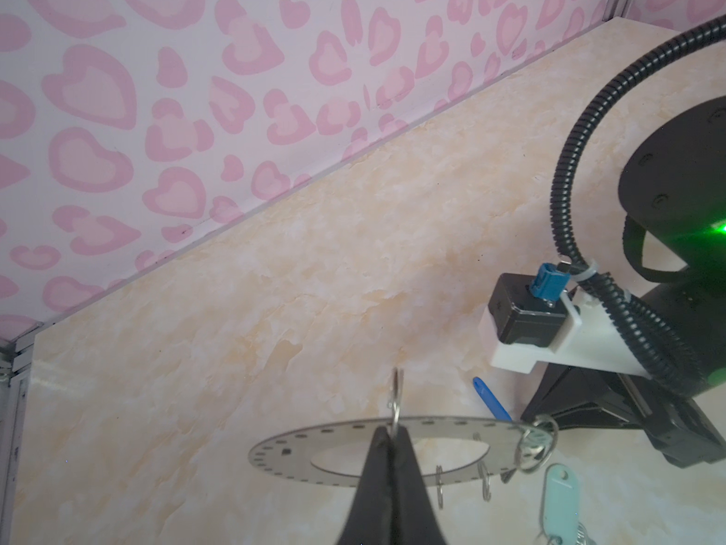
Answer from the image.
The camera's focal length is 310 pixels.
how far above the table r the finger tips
19.4 centimeters

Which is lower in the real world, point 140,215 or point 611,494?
Point 611,494

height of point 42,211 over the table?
10.7 centimeters

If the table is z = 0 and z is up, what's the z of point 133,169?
10.5 centimeters

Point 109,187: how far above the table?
10.0 centimeters

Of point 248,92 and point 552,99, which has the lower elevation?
Point 552,99

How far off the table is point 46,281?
3.3 centimeters

